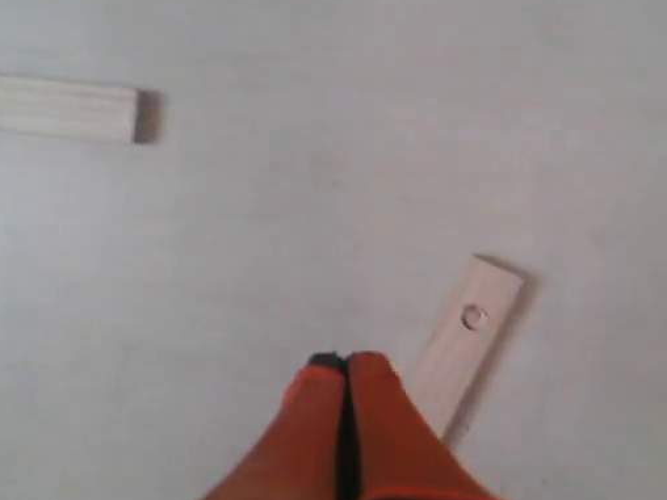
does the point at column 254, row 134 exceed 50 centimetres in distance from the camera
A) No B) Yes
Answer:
A) No
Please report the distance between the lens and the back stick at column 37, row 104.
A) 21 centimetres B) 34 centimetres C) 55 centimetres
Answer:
A) 21 centimetres
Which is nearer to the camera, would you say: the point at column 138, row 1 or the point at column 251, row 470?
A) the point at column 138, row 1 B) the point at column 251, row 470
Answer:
B) the point at column 251, row 470
